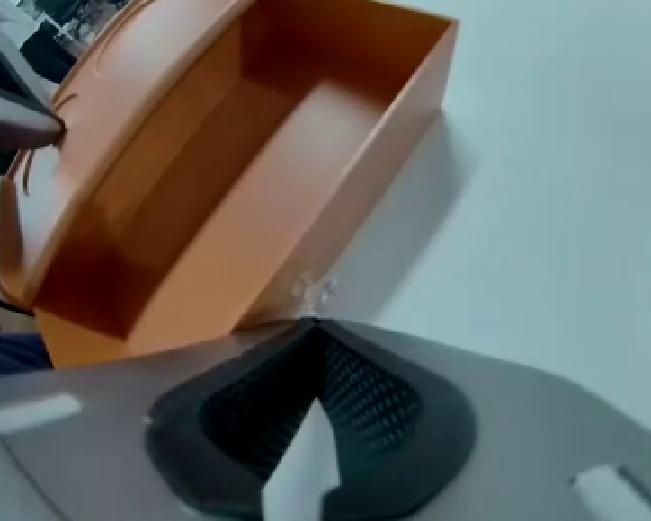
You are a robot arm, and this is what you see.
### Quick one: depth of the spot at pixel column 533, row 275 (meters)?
0.110 meters.

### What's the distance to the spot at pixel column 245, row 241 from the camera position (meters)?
0.145 meters.

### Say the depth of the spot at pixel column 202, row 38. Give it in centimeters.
9.6 centimeters.

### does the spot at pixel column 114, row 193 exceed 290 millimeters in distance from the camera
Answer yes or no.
No.

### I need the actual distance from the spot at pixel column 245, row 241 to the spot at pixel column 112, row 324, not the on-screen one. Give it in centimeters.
11.5 centimeters.

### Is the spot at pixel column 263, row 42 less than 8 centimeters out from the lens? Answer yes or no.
No.

